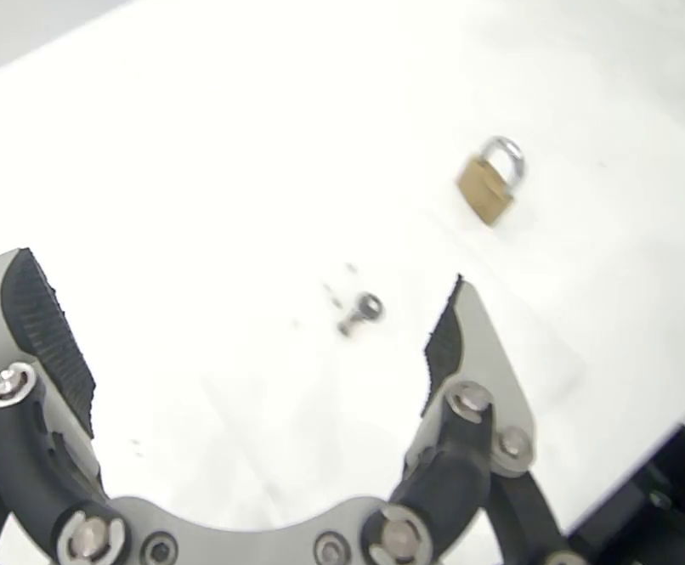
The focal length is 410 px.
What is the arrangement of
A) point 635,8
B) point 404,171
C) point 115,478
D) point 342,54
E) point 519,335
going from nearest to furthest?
point 115,478 → point 519,335 → point 404,171 → point 342,54 → point 635,8

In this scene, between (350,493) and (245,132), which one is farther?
(245,132)

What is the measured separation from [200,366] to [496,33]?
1.348 feet

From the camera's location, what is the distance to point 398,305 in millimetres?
297

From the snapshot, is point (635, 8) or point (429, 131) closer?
point (429, 131)

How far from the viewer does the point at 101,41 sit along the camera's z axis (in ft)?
1.209

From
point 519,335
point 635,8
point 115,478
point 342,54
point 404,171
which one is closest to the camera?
point 115,478

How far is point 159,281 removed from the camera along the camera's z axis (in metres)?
0.286

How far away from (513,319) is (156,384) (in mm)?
247

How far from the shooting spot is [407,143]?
351 mm

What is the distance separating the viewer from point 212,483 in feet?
0.799

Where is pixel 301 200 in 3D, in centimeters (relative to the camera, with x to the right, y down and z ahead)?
(-3.2, -6.5, 32.1)

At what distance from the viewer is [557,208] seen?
1.120ft

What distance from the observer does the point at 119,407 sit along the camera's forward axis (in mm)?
252

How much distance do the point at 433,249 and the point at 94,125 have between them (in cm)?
31.4

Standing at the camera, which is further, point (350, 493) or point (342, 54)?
point (342, 54)

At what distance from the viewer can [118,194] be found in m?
0.308

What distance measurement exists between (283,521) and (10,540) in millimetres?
175

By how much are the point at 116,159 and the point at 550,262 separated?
356mm

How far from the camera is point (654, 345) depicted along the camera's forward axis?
12.08 inches

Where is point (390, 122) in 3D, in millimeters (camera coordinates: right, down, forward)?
(41, -137, 357)

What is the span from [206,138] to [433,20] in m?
0.256

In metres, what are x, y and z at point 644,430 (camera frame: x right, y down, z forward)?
(0.188, 0.092, 0.284)
